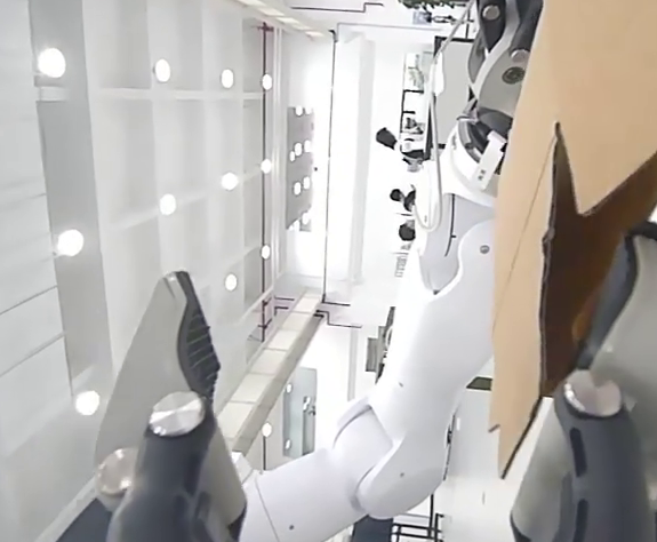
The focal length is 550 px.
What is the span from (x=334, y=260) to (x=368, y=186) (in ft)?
3.368

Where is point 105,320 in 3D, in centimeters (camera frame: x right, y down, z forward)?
(-197.8, 41.4, 511.0)

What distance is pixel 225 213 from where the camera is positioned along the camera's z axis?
6577 mm

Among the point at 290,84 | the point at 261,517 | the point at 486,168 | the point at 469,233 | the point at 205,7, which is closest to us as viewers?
the point at 486,168

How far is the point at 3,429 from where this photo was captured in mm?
4486

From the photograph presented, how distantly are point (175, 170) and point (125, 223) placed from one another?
85.1cm

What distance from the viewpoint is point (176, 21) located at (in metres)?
5.606

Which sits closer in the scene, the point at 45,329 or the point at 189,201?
the point at 45,329

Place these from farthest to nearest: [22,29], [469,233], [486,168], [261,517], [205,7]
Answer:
[205,7] → [22,29] → [261,517] → [469,233] → [486,168]

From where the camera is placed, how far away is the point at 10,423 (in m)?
4.529

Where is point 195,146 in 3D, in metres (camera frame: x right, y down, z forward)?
(-1.432, -1.356, 6.026)

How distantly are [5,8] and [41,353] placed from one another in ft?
8.855

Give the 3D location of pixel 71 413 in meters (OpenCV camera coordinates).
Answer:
(-2.224, 1.206, 5.002)

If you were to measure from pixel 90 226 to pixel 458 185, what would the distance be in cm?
509.5

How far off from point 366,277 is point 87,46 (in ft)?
12.332

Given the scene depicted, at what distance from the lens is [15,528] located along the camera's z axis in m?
4.611

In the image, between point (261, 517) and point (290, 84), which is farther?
point (290, 84)

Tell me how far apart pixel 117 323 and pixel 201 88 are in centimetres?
261.3

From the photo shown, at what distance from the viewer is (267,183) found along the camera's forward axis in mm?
7076

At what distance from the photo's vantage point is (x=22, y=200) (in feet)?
14.918

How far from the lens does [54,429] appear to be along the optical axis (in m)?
4.850

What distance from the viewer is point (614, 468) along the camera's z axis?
7.3 cm
